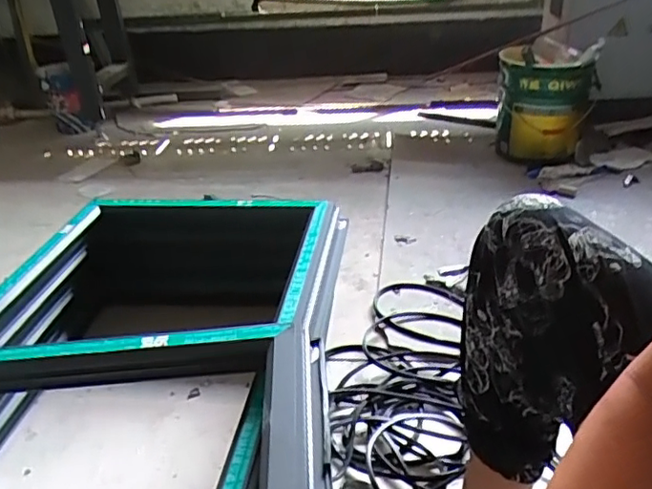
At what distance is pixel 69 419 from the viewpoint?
1.101m

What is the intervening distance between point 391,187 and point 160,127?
1230 millimetres

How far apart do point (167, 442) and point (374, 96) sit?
6.267 ft

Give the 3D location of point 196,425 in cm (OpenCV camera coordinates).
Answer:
(-23.6, 32.9, 106.0)

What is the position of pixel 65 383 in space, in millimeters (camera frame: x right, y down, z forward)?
(-339, 181, 763)

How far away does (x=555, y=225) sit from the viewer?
1.808 feet

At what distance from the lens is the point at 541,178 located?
5.803 ft

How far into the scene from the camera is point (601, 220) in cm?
156.8

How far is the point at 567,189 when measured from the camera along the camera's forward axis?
1.697 m

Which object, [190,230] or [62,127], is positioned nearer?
[190,230]

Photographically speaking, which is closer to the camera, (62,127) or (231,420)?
(231,420)

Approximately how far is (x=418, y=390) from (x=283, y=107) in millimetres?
1835

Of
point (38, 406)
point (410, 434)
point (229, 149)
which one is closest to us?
point (410, 434)

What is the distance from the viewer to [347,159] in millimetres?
2057

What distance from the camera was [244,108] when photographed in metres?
2.611

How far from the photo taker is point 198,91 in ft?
9.109

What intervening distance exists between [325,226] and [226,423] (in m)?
0.401

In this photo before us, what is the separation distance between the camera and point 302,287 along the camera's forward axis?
926 mm

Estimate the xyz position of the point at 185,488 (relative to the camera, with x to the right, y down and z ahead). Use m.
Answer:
(-0.225, 0.391, 0.934)

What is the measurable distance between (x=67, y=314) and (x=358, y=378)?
0.649m

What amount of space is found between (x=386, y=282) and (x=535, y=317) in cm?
84.3

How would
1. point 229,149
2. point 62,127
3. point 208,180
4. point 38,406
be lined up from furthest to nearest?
point 62,127 → point 229,149 → point 208,180 → point 38,406

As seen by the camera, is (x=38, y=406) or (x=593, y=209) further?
(x=593, y=209)
